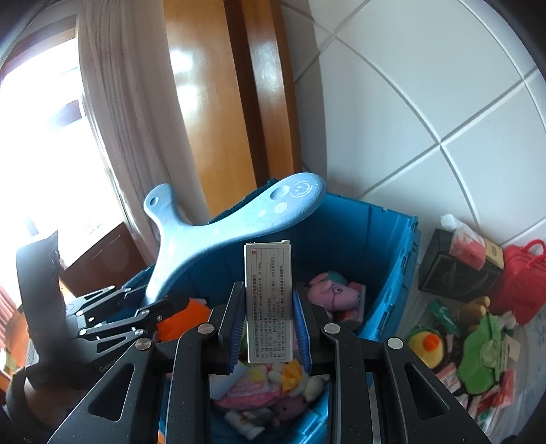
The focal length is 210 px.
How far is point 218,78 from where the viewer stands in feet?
1.597

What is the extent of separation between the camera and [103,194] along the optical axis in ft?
3.473

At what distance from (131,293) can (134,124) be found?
1.218m

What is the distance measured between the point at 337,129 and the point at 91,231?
1550 mm

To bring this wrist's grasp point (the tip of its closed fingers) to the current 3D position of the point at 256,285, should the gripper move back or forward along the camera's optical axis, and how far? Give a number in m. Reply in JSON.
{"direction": "back", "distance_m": 0.019}

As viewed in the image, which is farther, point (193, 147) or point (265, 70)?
point (193, 147)

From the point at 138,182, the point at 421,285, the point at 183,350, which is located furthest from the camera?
the point at 138,182

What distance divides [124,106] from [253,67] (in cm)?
87.3

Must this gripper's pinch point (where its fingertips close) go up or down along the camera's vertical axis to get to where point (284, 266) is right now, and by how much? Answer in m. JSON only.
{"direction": "up", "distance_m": 0.018}

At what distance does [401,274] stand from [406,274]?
0.020 m

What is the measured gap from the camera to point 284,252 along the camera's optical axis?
0.380 feet

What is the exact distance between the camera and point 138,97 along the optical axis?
86.6 centimetres

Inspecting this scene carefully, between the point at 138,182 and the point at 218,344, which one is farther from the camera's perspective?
the point at 138,182

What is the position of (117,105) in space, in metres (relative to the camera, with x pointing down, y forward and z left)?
(-0.684, 0.749, 0.814)

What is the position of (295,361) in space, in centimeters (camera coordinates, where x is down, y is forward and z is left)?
(24.3, 34.5, -4.9)

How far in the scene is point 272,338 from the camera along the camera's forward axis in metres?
0.102

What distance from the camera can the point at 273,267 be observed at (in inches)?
4.46

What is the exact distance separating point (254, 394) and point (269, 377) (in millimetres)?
47

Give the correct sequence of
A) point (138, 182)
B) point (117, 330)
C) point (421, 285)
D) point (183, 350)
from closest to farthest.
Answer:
point (183, 350) < point (117, 330) < point (421, 285) < point (138, 182)

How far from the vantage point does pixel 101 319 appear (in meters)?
0.145

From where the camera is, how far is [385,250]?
46.8 centimetres

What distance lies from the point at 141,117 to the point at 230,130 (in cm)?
82.2

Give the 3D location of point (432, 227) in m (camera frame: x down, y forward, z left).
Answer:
(-0.018, 0.538, -0.538)

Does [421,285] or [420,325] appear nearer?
[420,325]

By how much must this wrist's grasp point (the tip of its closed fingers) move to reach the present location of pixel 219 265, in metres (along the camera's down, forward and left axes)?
(0.042, 0.359, 0.119)

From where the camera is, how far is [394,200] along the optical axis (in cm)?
58.1

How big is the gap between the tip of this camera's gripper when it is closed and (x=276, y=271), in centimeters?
2.3
